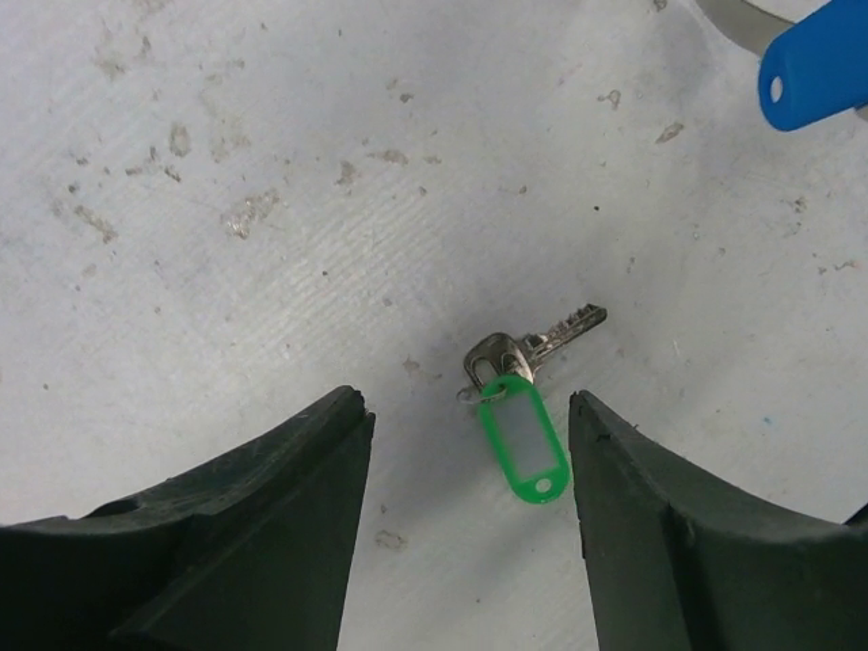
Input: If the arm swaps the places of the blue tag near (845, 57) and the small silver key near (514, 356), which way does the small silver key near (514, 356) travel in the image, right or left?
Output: right
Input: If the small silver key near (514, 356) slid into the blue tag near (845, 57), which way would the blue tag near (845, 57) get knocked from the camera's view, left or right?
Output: right
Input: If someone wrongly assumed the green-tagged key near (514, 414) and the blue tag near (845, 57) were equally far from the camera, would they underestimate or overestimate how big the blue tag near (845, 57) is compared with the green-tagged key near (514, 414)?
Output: overestimate
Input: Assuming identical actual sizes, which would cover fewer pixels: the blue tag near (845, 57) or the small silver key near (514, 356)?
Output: the small silver key
